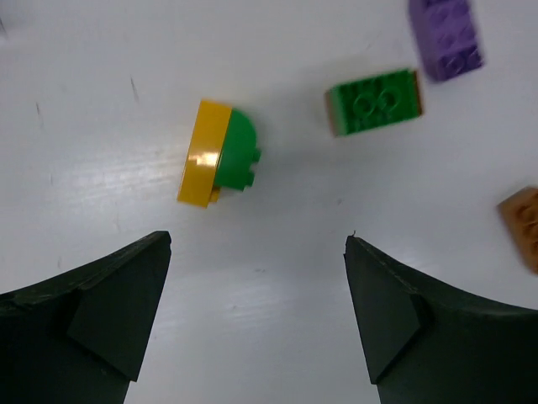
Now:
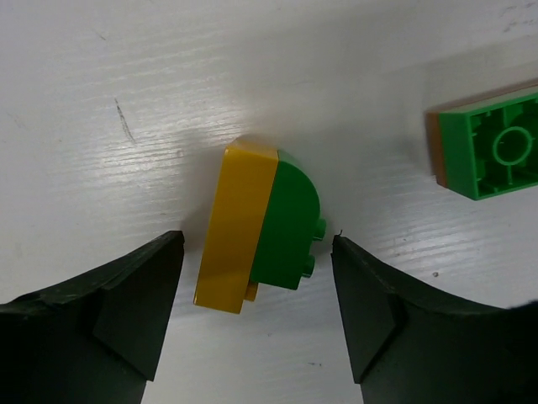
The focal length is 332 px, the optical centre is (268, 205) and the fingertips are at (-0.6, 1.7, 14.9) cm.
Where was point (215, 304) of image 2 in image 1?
[190, 200]
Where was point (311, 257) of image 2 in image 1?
[251, 172]
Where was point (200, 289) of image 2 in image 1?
[181, 191]
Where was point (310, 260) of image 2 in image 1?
[250, 174]
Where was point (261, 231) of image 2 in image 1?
[220, 153]
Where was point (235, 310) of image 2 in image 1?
[203, 205]
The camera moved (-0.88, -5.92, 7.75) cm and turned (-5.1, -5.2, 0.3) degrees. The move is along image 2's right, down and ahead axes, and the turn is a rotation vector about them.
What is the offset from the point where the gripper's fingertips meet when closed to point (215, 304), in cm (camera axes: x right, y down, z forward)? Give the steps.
Match in image 1: (190, 200)
Lens distortion: small
Corrected for the turn = (190, 200) rotated by (5.1, 5.2, -0.3) degrees = (221, 171)
Disparity in y = 171 − 304 = -133 px
Pixels from centre = 171 − 205 = -34 px
Depth = (focal length × move down − pixels from centre × move ahead) / disparity = (332 × (-5.92) − (-34) × 7.75) / (-133) = (-1965.44 − (-263.5)) / (-133) = -1701.94 / (-133) = 12.8 cm
Right of the camera = (x − centre x) × depth / focal length = (215 − 268) × 12.8 / 332 = -2.0 cm
Down from the camera = (y − centre y) × depth / focal length = (304 − 205) × 12.8 / 332 = 3.8 cm
Offset = (right, down, depth) − fingertips = (-2.0, 3.8, 12.8) − (-0.6, 1.7, 14.9) = (-1.4, 2.1, -2.1) cm
Is that point where the fingertips would close? maybe
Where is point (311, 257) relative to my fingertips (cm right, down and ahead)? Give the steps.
Match in image 1: (251, 172)
Lens distortion: small
Corrected for the turn = (251, 172) rotated by (5.1, 5.2, -0.3) degrees = (281, 142)
Disparity in y = 142 − 257 = -115 px
Pixels from centre = 142 − 205 = -63 px
Depth = (focal length × move down − pixels from centre × move ahead) / disparity = (332 × (-5.92) − (-63) × 7.75) / (-115) = (-1965.44 − (-488.25)) / (-115) = -1477.19 / (-115) = 12.8 cm
Right of the camera = (x − centre x) × depth / focal length = (311 − 268) × 12.8 / 332 = 1.7 cm
Down from the camera = (y − centre y) × depth / focal length = (257 − 205) × 12.8 / 332 = 2.0 cm
Offset = (right, down, depth) − fingertips = (1.7, 2.0, 12.8) − (-0.6, 1.7, 14.9) = (2.3, 0.3, -2.1) cm
Is that point where the fingertips would close? maybe
